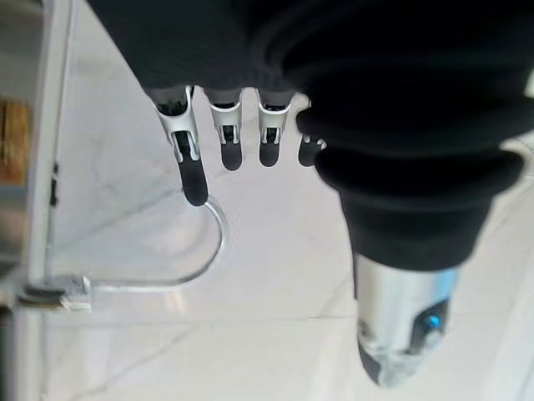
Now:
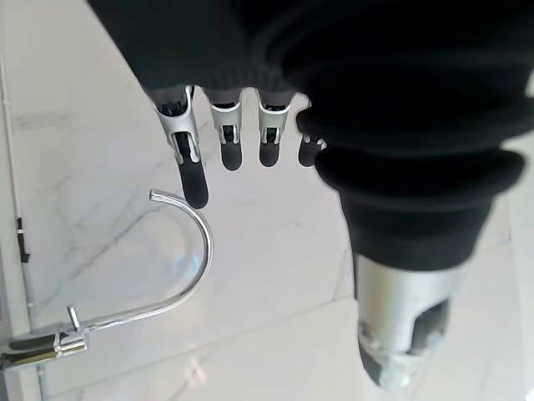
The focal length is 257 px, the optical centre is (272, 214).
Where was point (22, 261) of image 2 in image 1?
[51, 204]
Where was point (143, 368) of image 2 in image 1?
[132, 324]
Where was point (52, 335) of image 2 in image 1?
[63, 291]
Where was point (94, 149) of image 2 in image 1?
[143, 115]
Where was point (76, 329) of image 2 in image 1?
[86, 293]
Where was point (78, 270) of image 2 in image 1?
[98, 226]
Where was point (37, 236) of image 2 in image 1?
[70, 186]
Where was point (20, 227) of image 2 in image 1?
[55, 173]
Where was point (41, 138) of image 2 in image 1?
[95, 90]
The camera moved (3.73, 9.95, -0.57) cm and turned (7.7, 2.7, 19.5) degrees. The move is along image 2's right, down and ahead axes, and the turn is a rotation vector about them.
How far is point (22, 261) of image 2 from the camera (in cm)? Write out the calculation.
Match in image 1: (51, 204)
Lens distortion: small
With the camera's turn undone = (51, 204) rotated by (-7.7, -2.7, -19.5) degrees = (40, 320)
Disparity in y = 320 - 261 = 59 px
Pixels from centre = 320 - 214 = 106 px
Depth = (focal length * move down - pixels from centre * move ahead) / disparity = (257 * 9.95 - 106 * (-0.57)) / 59 = (2557.15 - (-60.42)) / 59 = 2617.57 / 59 = 44.4 cm
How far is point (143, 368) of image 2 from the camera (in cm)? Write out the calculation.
Match in image 1: (132, 324)
Lens distortion: small
With the camera's turn undone = (132, 324) rotated by (-7.7, -2.7, -19.5) degrees = (160, 419)
Disparity in y = 419 - 368 = 51 px
Pixels from centre = 419 - 214 = 205 px
Depth = (focal length * move down - pixels from centre * move ahead) / disparity = (257 * 9.95 - 205 * (-0.57)) / 51 = (2557.15 - (-116.85)) / 51 = 2674 / 51 = 52.4 cm
